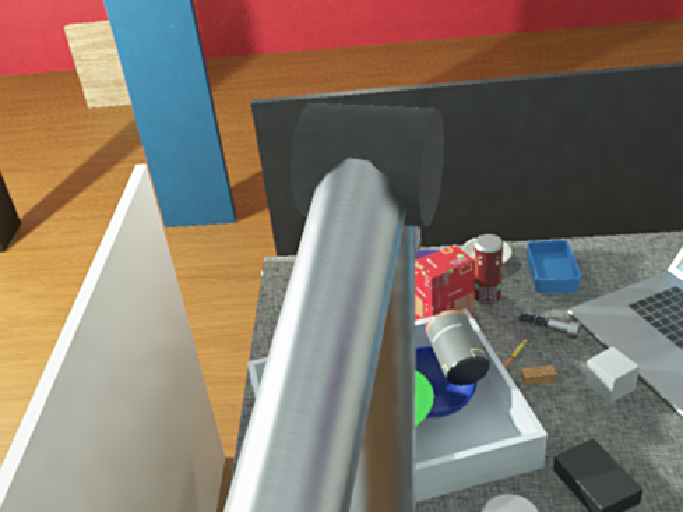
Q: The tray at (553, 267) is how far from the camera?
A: The camera is 156 cm from the tray at (553, 267).
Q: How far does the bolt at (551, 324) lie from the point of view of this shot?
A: Roughly 141 cm from the viewpoint.
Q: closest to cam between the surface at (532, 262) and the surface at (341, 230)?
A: The surface at (341, 230) is the nearer one.
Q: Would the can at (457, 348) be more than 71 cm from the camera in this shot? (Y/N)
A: Y
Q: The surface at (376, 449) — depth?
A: Roughly 74 cm.
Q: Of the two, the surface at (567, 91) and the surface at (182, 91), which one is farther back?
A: The surface at (182, 91), by depth.
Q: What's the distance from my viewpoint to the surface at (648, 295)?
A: The surface at (648, 295) sits about 146 cm away.
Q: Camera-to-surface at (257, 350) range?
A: The surface at (257, 350) sits about 144 cm away.
